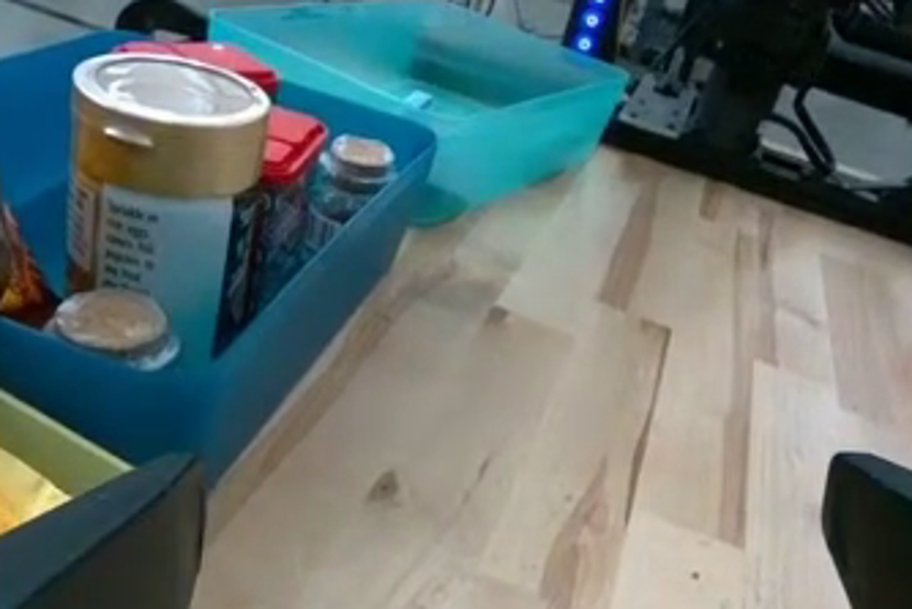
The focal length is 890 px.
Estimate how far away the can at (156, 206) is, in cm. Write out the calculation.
Physical size ≈ 5.7 cm
Edges: (73, 200), (261, 215)
Apparent size = √((261 − 73)² + (215 − 200)²) = 189 px
Distance from the camera = focal length × physical size / apparent size = 890 × 5.7 / 189 = 26.8 cm
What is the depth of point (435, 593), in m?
0.274
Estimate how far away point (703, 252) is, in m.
0.563
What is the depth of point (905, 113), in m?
1.087
